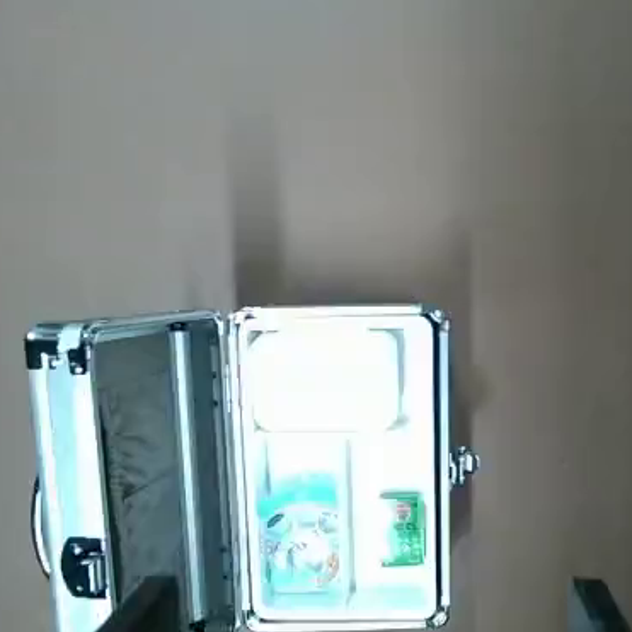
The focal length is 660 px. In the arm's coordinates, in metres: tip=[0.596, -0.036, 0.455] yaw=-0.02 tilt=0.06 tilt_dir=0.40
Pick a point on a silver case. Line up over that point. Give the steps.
Silver case: pixel (290, 467)
Spot straight below the gripper: (385, 391)
Gap right in the image ≈ -0.078 m
Gap up in the image ≈ -0.063 m
Image right, in the arm's axes = (cos(yaw), sin(yaw)) = (cos(-0.02), sin(-0.02)) = (1.000, -0.020)
Image up, in the arm's axes = (-sin(yaw), cos(yaw)) = (0.020, 1.000)
Move = gap right × image right + gap up × image up = -0.078 × (1.000, -0.020) + (-0.063) × (0.020, 1.000) = (-0.079, -0.061) m
Target = tip + move = (0.596, -0.036) + (-0.079, -0.061) = (0.517, -0.097) m
Distance to move = √((-0.079)² + (-0.061)²) = 0.100 m
Lined up already (within 0.02 m)? 0.100 ≥ 0.02, so no
